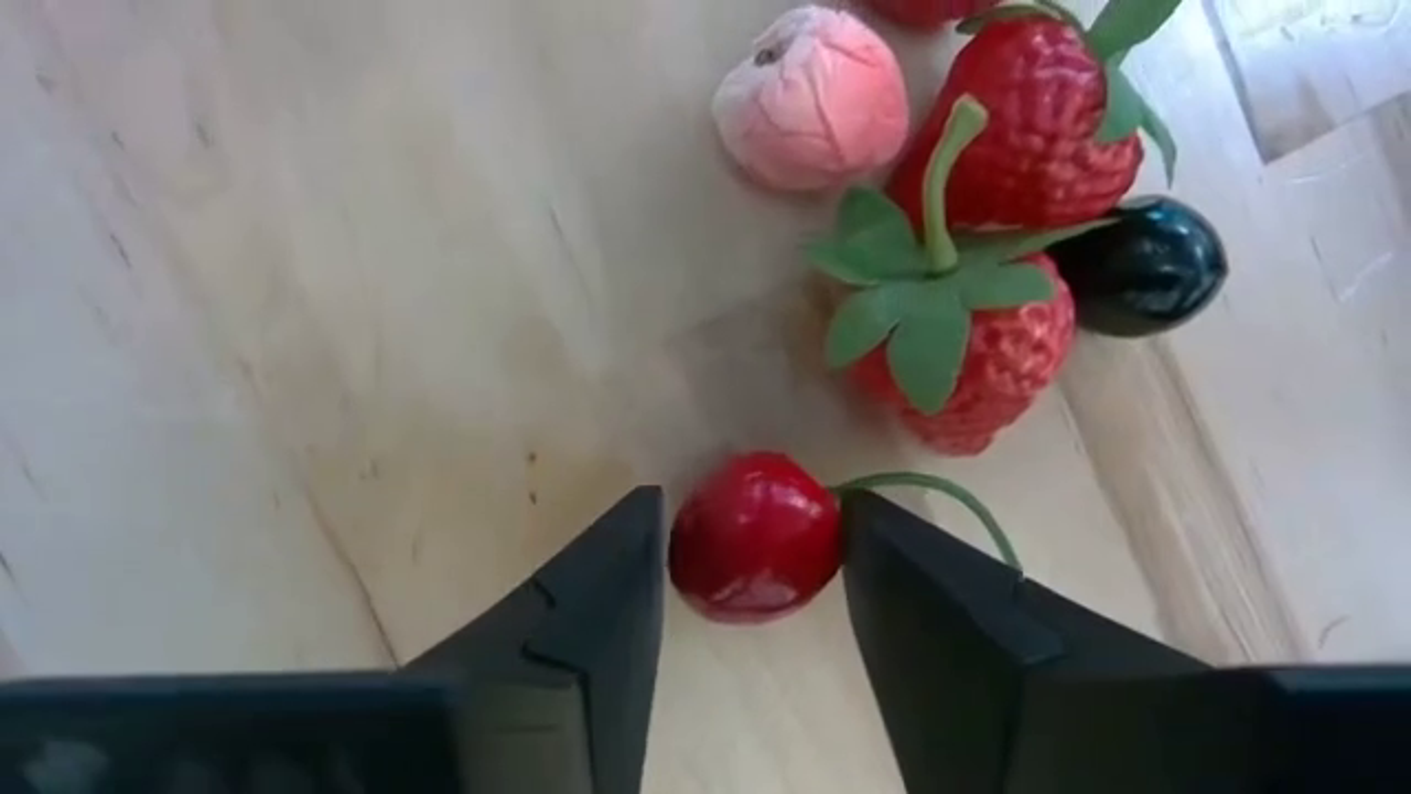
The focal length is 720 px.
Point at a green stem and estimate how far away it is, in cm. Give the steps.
Pixel: (966, 120)
Edge pixels: (930, 271), (966, 96)
Size in the image = √((966 - 930)² + (271 - 96)²) = 179 px
Real size ≈ 2.3 cm
Distance from the camera = focal length × real size / size in the image = 720 × 2.3 / 179 = 9.3 cm
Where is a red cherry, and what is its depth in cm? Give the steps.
Pixel: (757, 532)
Edge pixels: (699, 610), (809, 478)
Size in the image = √((809 - 699)² + (610 - 478)²) = 172 px
Real size ≈ 2.6 cm
Distance from the camera = focal length × real size / size in the image = 720 × 2.6 / 172 = 10.9 cm
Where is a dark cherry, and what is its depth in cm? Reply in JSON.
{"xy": [1143, 267], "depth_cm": 11.1}
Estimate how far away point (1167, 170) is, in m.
0.128
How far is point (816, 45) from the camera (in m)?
0.098
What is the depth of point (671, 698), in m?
0.120
